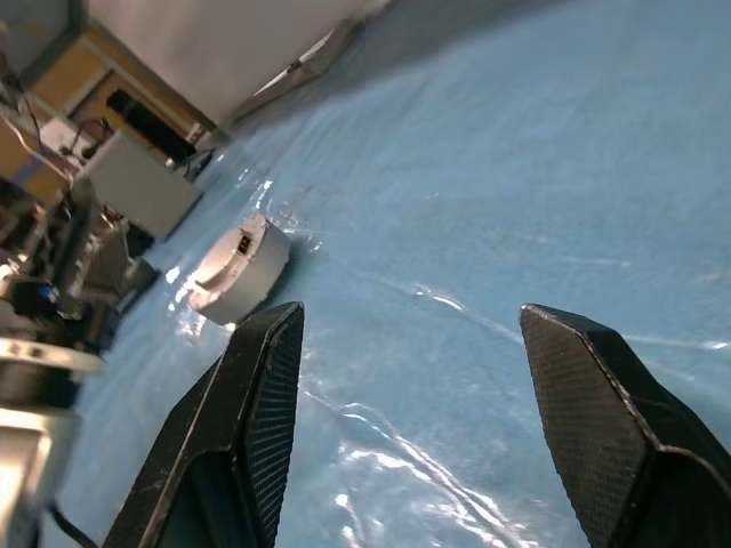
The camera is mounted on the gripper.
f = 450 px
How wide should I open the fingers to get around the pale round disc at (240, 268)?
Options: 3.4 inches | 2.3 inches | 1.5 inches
3.4 inches
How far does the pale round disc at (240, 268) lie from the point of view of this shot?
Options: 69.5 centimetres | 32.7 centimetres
32.7 centimetres
